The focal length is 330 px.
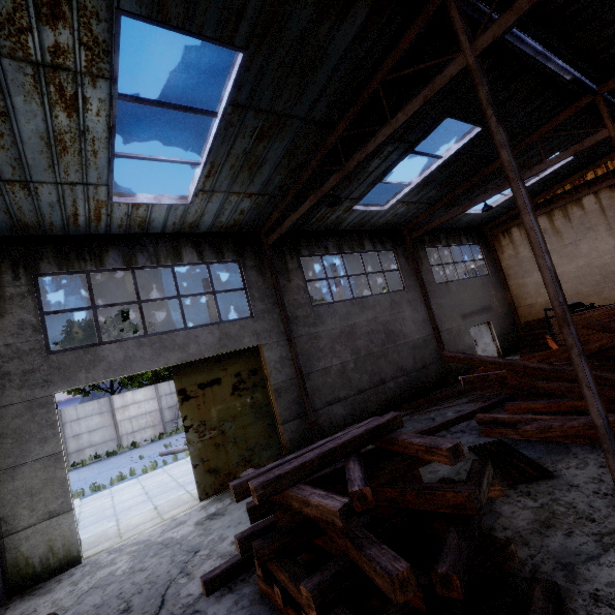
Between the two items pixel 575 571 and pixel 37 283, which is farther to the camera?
pixel 37 283

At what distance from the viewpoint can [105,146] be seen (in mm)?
6594

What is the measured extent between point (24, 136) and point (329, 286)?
31.9 feet

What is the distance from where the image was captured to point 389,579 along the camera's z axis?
292 cm

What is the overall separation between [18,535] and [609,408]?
1313 centimetres

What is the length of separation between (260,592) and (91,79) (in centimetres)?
845

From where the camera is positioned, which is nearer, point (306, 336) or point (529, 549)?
point (529, 549)

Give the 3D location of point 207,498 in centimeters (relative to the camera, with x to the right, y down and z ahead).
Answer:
(-282, 537, 921)

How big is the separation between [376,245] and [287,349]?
274 inches

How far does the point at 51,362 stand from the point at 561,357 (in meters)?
13.5

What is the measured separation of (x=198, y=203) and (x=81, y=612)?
903 centimetres

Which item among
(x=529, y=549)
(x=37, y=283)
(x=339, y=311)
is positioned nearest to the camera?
(x=529, y=549)

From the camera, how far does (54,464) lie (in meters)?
7.50

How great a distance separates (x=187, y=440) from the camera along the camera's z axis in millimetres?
9297

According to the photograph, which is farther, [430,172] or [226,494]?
[430,172]

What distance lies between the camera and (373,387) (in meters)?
13.2

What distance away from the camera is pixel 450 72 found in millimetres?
5817

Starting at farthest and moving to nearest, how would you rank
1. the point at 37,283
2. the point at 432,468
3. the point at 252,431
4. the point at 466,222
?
the point at 466,222 > the point at 252,431 > the point at 37,283 > the point at 432,468

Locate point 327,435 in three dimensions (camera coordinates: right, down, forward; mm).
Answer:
(681, 4476, 11495)

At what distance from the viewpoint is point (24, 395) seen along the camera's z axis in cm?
752

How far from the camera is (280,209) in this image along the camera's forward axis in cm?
1076

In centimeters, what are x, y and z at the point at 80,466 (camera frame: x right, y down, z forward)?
(-1394, 976, 2004)

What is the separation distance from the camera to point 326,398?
11.8 metres
